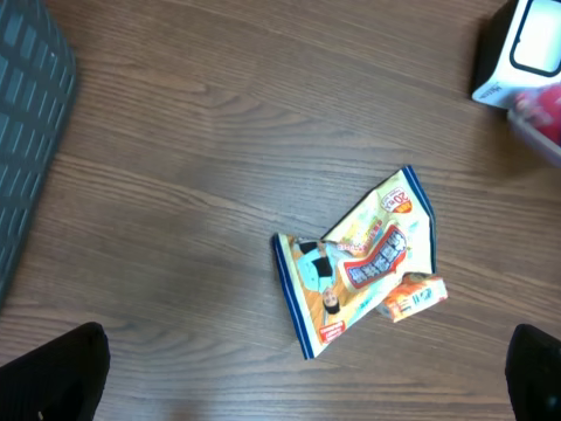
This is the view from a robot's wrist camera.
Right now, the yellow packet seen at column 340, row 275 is 32.3 centimeters from the gripper tips.
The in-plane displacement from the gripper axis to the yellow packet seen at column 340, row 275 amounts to 4.1 centimeters right and 17.2 centimeters down.
